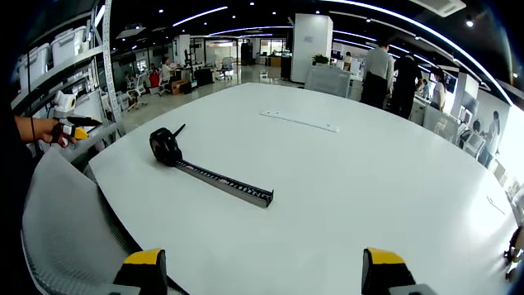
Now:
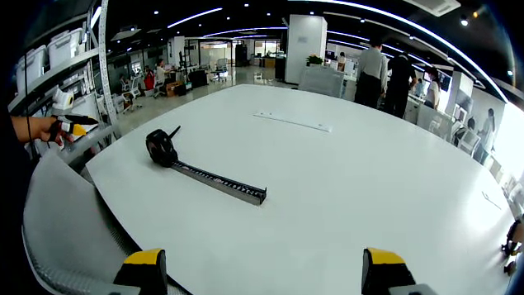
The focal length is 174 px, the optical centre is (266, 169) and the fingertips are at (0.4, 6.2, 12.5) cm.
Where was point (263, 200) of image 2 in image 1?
[269, 202]
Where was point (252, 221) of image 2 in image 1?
[255, 222]
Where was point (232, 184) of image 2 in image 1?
[238, 185]
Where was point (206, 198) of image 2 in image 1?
[210, 199]
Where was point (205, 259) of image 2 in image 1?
[205, 259]
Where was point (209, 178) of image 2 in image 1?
[214, 179]
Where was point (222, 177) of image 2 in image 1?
[228, 178]
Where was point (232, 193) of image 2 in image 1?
[237, 194]
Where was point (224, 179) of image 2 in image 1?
[230, 180]
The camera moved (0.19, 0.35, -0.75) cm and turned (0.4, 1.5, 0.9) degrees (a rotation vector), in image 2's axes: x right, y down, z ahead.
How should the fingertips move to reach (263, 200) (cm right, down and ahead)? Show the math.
Match in image 1: (269, 202)
Lens distortion: small
With the camera's turn undone = (269, 202) rotated by (-0.4, -1.5, -0.9) degrees = (265, 203)
Parallax in y = 203 − 200 = 3 px, too small to triangulate
Depth by eye ≈ 31.2 cm
Right of the camera = (x − centre x) × depth ÷ focal length = (263 − 266) × 31.2 ÷ 174 = -0.5 cm
Down from the camera = (y − centre y) × depth ÷ focal length = (200 − 169) × 31.2 ÷ 174 = 5.6 cm
Offset = (right, down, depth) − fingertips = (-0.5, 5.6, 31.2) − (0.4, 6.2, 12.5) = (-0.9, -0.6, 18.7) cm
Would closing now pinch that exact spot? no
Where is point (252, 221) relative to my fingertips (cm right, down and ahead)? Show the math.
Match in image 1: (255, 222)
Lens distortion: small
With the camera's turn undone = (255, 222) rotated by (-0.4, -1.5, -0.9) degrees = (251, 224)
Parallax in y = 224 − 221 = 3 px, too small to triangulate
Depth by eye ≈ 28.4 cm
Right of the camera ≈ -2.4 cm
Down from the camera ≈ 8.6 cm
Offset = (right, down, depth) − fingertips = (-2.4, 8.6, 28.4) − (0.4, 6.2, 12.5) = (-2.8, 2.4, 15.9) cm
Would closing now pinch that exact spot? no
